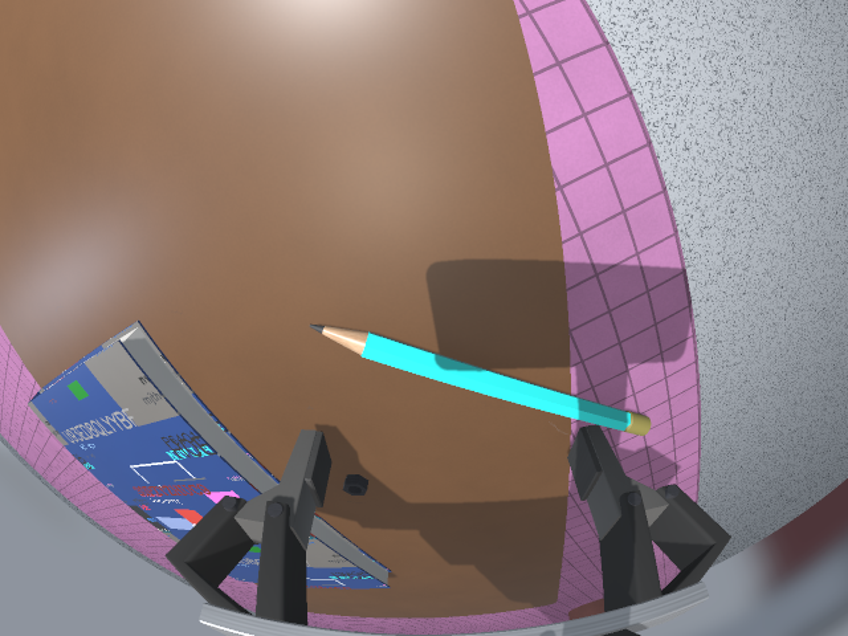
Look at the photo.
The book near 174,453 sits 12 cm from the gripper's fingertips.
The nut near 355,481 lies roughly 5 cm from the fingertips.
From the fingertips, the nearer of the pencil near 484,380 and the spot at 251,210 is the pencil near 484,380.
